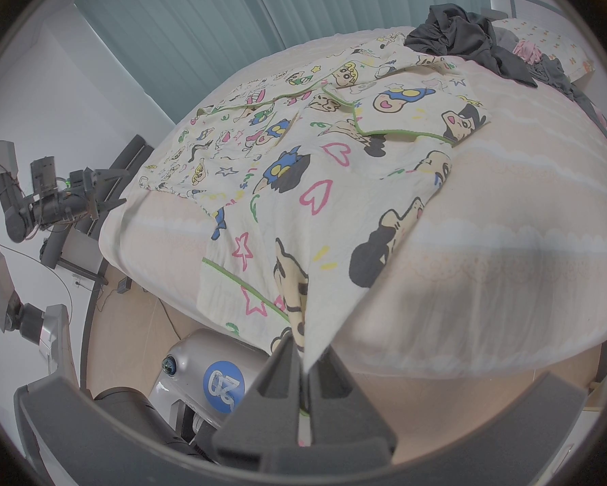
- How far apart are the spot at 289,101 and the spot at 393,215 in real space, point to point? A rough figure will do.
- 24 cm.
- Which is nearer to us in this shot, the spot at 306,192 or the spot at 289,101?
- The spot at 306,192.
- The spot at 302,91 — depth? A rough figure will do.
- 21 cm.
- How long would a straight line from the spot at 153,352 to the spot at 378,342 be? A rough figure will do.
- 108 cm.
